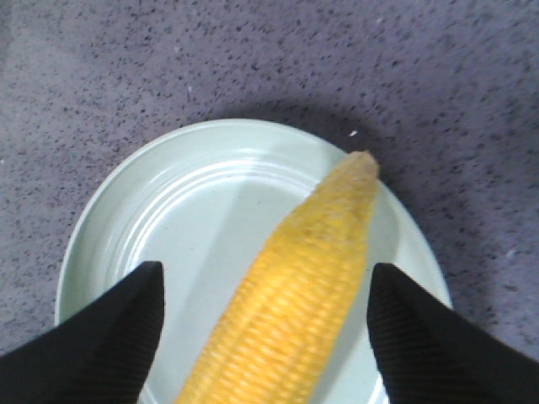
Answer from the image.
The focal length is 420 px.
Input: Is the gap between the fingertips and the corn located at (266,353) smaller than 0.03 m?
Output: No.
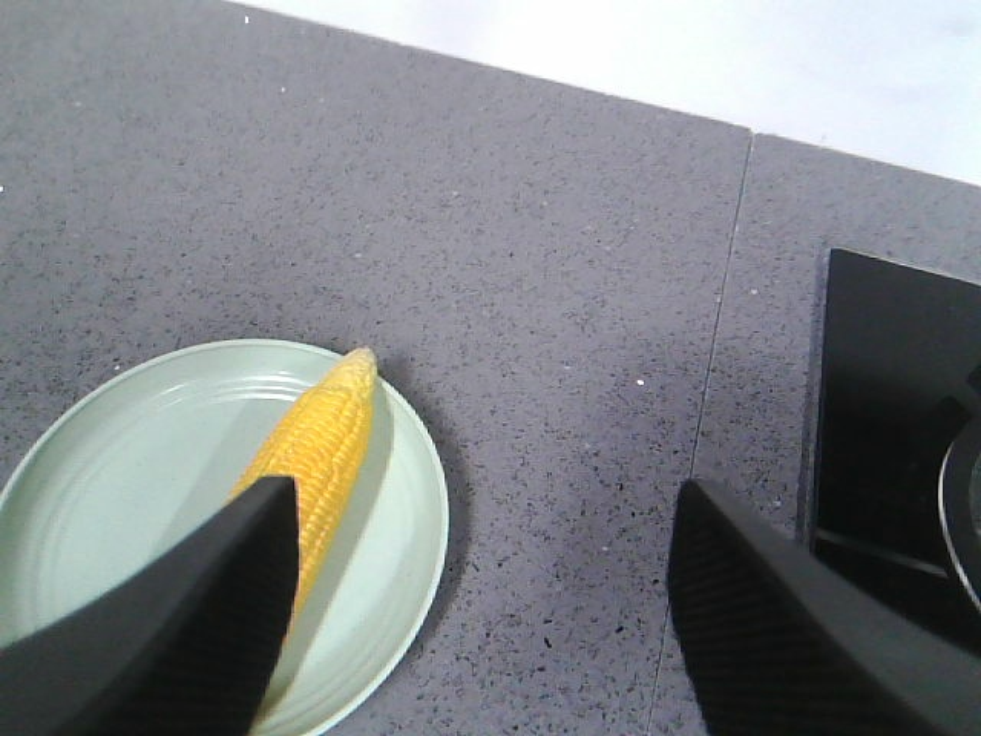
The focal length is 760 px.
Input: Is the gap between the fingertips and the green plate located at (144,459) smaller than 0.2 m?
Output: No.
